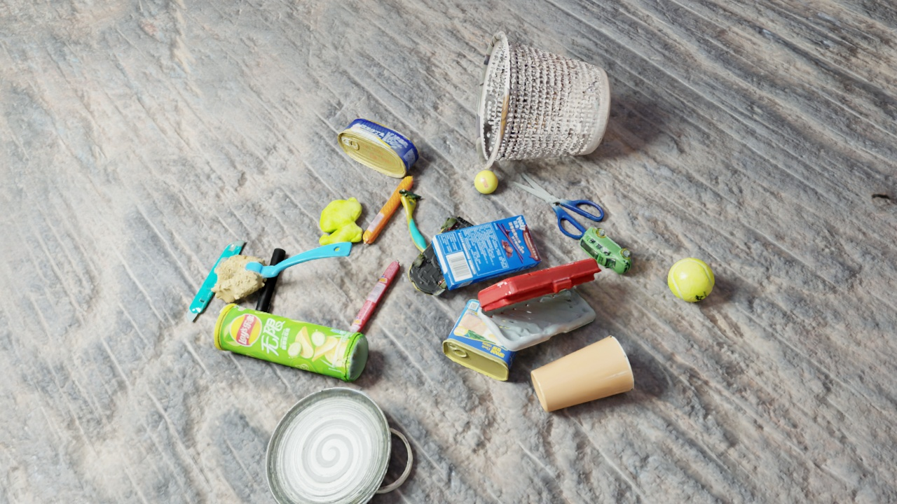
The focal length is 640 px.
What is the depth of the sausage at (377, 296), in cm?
99.8
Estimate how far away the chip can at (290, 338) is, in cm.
93.3
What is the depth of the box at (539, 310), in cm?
90.4
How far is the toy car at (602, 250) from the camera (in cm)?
100.7
